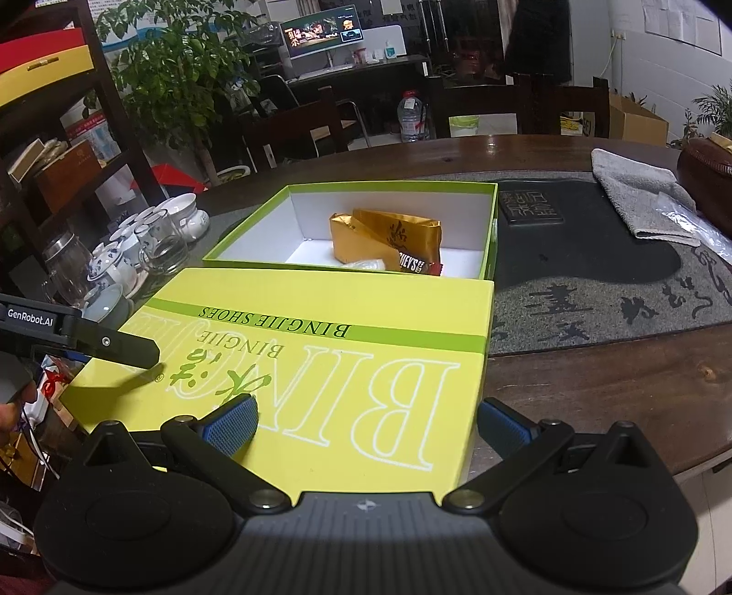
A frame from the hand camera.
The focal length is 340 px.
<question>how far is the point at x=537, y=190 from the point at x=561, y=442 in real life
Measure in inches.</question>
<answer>~21.5in</answer>
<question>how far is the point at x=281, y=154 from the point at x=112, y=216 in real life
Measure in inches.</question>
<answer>~50.2in</answer>
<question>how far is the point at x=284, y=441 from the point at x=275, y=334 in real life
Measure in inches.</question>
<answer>~2.7in</answer>
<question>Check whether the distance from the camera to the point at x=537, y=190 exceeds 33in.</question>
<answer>no</answer>
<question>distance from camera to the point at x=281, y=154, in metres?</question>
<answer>2.048m.</answer>
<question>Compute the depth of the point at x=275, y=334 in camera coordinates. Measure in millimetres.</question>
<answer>I'd say 185mm.</answer>
